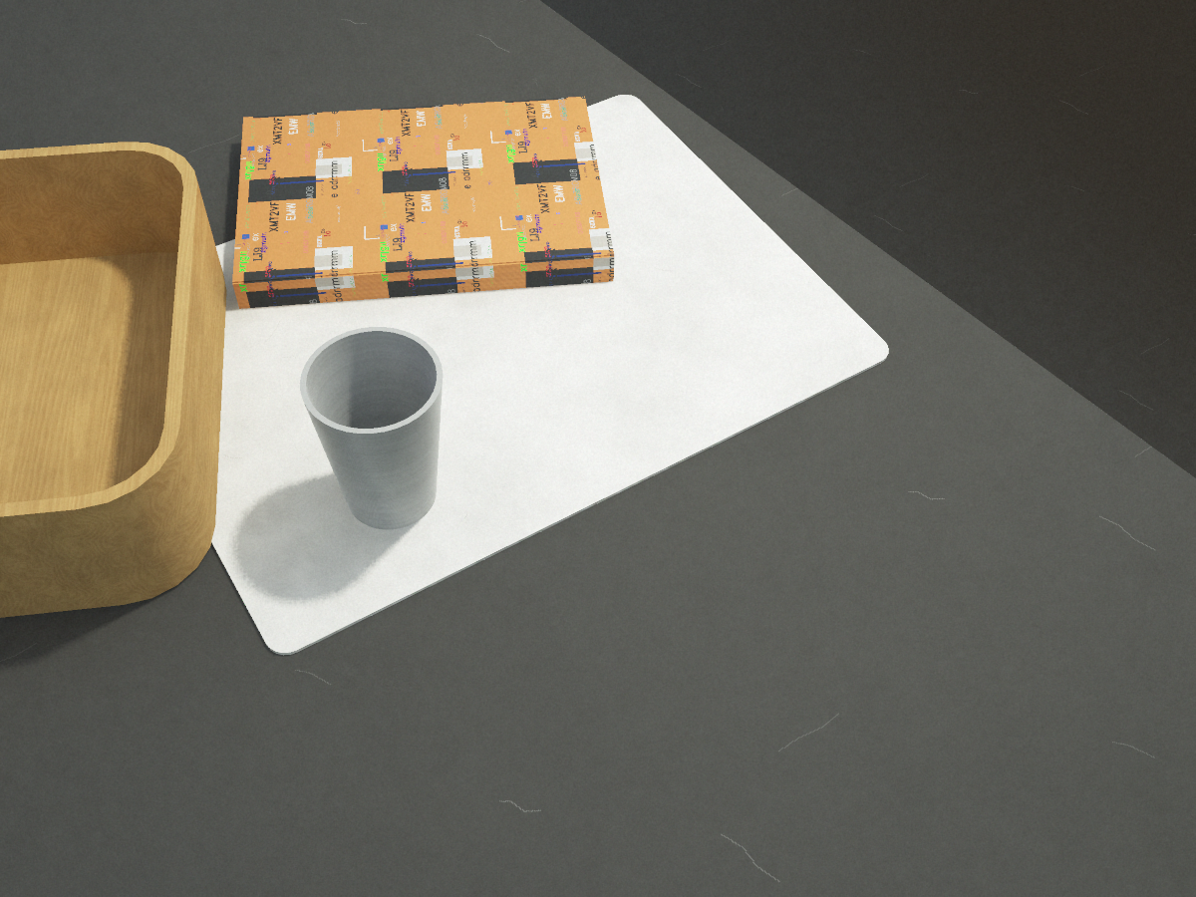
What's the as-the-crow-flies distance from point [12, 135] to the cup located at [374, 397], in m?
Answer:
0.394
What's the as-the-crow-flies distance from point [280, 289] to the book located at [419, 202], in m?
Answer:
0.104
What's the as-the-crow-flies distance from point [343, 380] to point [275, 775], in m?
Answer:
0.198
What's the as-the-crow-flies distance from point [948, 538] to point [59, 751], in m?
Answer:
0.459
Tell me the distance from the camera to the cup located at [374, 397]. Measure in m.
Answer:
0.702
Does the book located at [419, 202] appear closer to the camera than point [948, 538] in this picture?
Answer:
no
